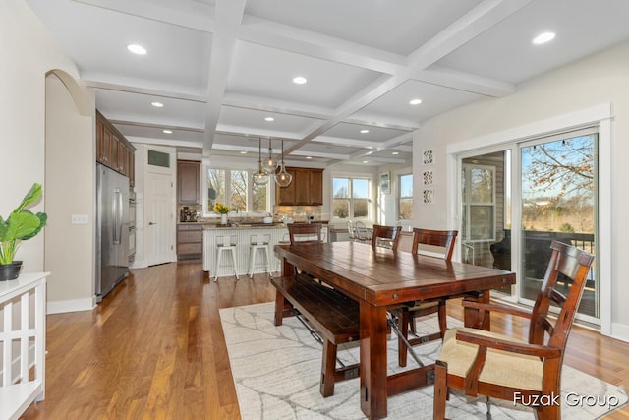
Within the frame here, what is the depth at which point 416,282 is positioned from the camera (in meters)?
1.61

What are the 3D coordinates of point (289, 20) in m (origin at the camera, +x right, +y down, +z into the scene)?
(-0.20, -1.50, 2.35)

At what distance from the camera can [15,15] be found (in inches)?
79.4

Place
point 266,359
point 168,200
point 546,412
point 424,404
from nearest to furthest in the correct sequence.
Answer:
point 546,412 < point 424,404 < point 266,359 < point 168,200

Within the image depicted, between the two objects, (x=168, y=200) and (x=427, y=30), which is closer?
(x=427, y=30)

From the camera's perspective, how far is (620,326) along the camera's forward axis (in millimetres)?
2678

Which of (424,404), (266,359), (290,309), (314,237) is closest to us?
(424,404)

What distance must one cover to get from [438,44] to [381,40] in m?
0.49

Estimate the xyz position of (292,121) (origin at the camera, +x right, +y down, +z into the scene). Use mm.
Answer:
(-372, -1486, 4980)

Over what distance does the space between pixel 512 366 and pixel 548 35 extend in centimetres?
274

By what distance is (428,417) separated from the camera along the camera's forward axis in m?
1.68

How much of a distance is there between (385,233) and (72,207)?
363 centimetres

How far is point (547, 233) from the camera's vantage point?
340 centimetres

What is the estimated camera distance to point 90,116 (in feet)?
11.5

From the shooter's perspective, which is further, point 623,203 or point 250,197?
point 250,197

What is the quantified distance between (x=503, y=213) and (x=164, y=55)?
4.32m

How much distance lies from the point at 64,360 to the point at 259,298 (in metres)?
2.05

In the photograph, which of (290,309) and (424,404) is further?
(290,309)

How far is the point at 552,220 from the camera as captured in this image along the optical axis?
3.36 meters

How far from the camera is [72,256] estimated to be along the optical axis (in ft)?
11.4

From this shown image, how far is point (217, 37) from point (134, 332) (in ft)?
9.02

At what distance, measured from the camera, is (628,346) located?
8.32 feet

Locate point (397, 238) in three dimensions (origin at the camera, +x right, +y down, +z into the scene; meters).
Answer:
(0.84, 0.29, 2.98)
